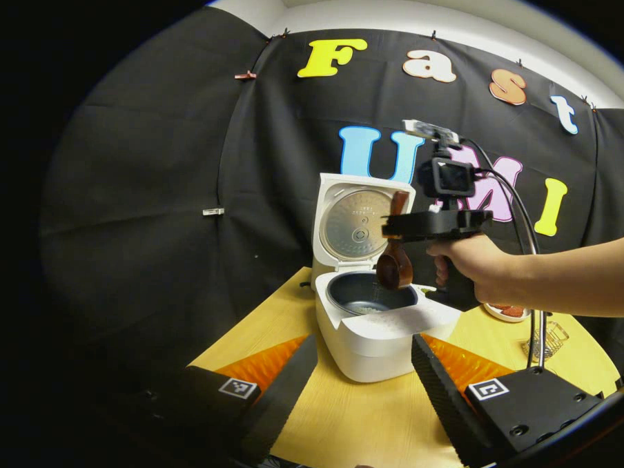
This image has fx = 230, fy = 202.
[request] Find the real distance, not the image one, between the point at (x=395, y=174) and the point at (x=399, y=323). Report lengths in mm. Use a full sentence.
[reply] The distance of the point at (x=395, y=174) from the point at (x=399, y=323) is about 643 millimeters.
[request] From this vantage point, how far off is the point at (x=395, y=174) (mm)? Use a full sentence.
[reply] The point at (x=395, y=174) lies at roughly 761 millimeters from the camera.
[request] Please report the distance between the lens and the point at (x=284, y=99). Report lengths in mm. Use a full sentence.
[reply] Looking through the camera, the point at (x=284, y=99) is about 810 millimeters away.
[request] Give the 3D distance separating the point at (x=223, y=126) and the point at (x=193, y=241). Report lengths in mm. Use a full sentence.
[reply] Taking depth into account, the point at (x=223, y=126) and the point at (x=193, y=241) are 570 millimeters apart.
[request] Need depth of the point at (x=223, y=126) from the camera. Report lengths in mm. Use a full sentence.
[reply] The camera is separated from the point at (x=223, y=126) by 826 millimeters.
